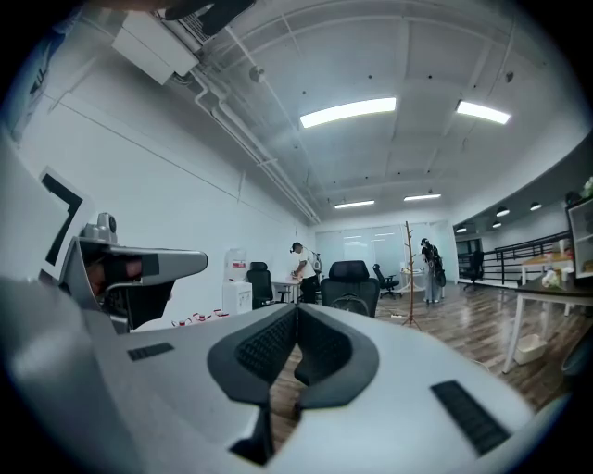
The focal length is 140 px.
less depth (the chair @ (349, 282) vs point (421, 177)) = chair @ (349, 282)
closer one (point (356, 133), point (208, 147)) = point (208, 147)
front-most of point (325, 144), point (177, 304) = point (177, 304)
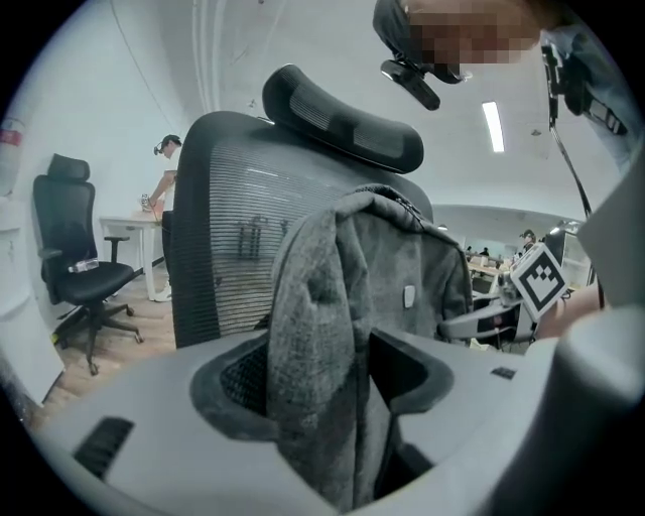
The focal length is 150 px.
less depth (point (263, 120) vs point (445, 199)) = point (263, 120)
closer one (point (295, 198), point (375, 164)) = point (295, 198)
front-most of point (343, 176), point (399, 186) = point (343, 176)
